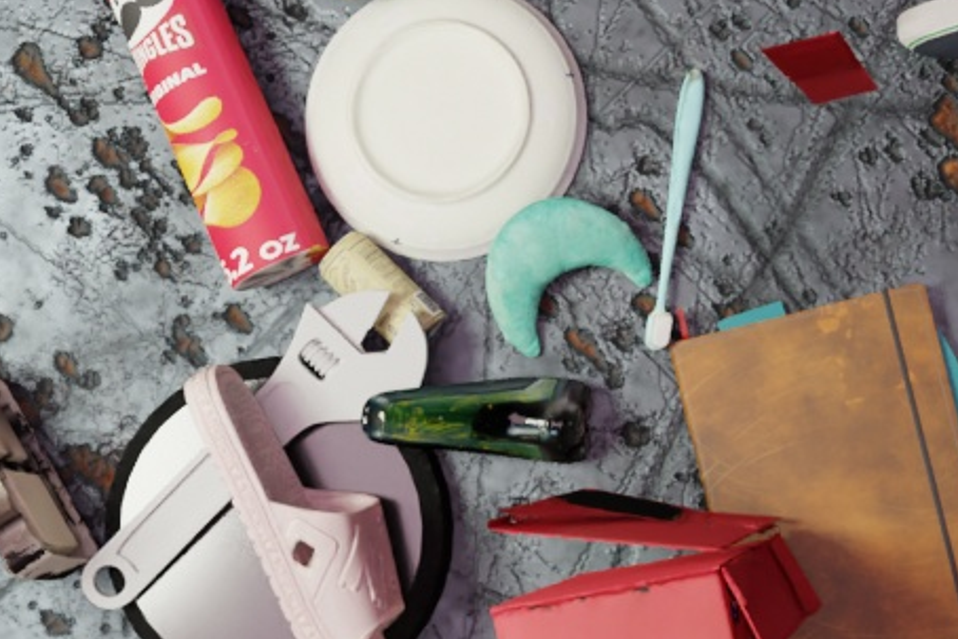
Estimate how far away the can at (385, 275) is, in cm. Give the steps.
Endpoints: (332, 244), (433, 331)
Physical size ≈ 8.4 cm
Size in pixels = sqrt((433 - 332)^2 + (331 - 244)^2) = 133 px
Focal length ≈ 1940 px
Distance = focal length * physical size / size in pixels = 1940 * 8.4 / 133 = 122.5 cm
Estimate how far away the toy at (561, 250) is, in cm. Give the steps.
Endpoints: (494, 321), (635, 233)
Physical size ≈ 10.4 cm
Size in pixels = sqrt((635 - 494)^2 + (321 - 233)^2) = 166 px
Distance = focal length * physical size / size in pixels = 1940 * 10.4 / 166 = 121.5 cm
